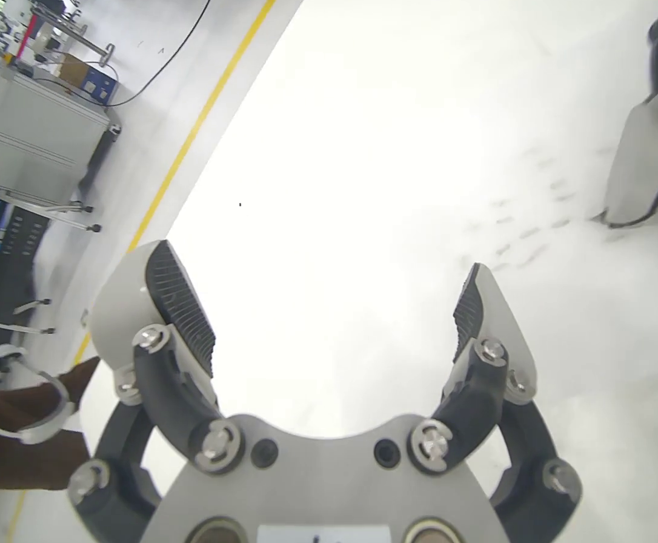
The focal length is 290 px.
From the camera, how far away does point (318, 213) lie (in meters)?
0.262

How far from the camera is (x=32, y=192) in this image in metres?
2.223

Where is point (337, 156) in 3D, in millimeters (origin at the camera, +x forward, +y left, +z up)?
(259, -8, 106)

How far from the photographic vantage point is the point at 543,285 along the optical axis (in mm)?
169

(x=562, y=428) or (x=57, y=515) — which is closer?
(x=562, y=428)

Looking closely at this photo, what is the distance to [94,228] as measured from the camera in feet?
7.123

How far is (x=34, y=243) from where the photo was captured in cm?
207.7

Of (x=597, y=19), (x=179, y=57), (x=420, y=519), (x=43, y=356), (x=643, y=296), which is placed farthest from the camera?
(x=43, y=356)

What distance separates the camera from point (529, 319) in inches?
6.74

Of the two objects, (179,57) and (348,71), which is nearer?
(348,71)

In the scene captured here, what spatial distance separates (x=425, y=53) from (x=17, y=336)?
4.633 m

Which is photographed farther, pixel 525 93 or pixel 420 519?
pixel 525 93

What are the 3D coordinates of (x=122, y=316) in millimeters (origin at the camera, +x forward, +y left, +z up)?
(90, 64, -14)

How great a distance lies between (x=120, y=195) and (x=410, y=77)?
2.560 metres

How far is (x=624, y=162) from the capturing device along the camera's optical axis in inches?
3.78

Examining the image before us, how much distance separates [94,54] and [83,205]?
95.24 inches

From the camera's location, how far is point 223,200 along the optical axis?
1.101 feet

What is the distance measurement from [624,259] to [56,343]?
10.901 feet

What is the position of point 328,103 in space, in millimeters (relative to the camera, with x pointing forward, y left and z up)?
(275, 1, 166)

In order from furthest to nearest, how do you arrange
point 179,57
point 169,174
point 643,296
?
point 179,57 → point 169,174 → point 643,296

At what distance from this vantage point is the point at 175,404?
70mm

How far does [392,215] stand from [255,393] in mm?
198

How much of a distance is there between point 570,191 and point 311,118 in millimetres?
230
